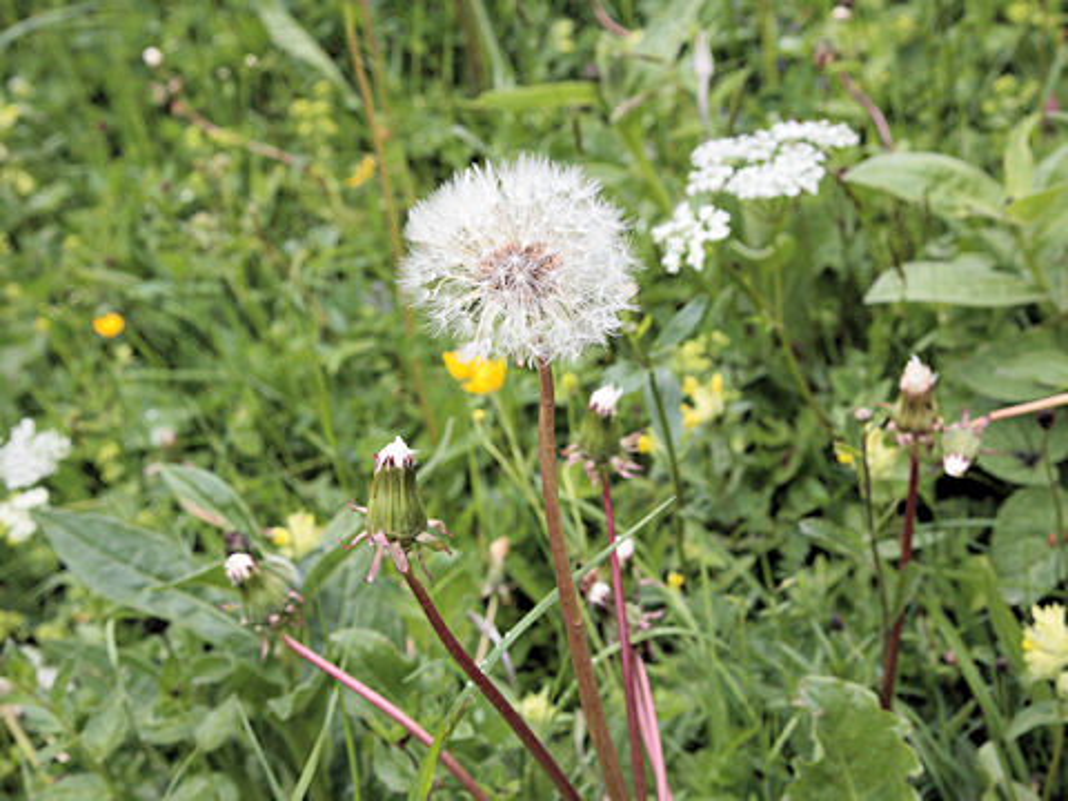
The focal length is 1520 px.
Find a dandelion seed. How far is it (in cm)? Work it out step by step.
Pixel: (519, 261)
Endpoints: (406, 236), (635, 285)
Size in pixels = √((635 − 406)² + (285 − 236)²) = 234 px
Real size ≈ 4.5 cm
Depth = focal length × real size / size in pixels = 1520 × 4.5 / 234 = 29.2 cm
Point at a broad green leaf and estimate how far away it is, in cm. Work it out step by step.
Pixel: (139, 572)
Endpoints: (38, 512), (254, 644)
Size in pixels = √((254 − 38)² + (644 − 512)²) = 253 px
Real size ≈ 6.6 cm
Depth = focal length × real size / size in pixels = 1520 × 6.6 / 253 = 39.7 cm
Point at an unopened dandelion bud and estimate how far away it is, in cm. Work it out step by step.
Pixel: (397, 495)
Endpoints: (392, 441), (406, 548)
Size in pixels = √((406 − 392)² + (548 − 441)²) = 108 px
Real size ≈ 2.0 cm
Depth = focal length × real size / size in pixels = 1520 × 2.0 / 108 = 28.1 cm
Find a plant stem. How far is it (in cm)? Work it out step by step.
Pixel: (900, 570)
Endpoints: (886, 708), (915, 446)
Size in pixels = √((915 − 886)² + (708 − 446)²) = 264 px
Real size ≈ 6.1 cm
Depth = focal length × real size / size in pixels = 1520 × 6.1 / 264 = 35.1 cm
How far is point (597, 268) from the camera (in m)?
0.29
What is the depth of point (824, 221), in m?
0.51
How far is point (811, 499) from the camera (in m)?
0.43
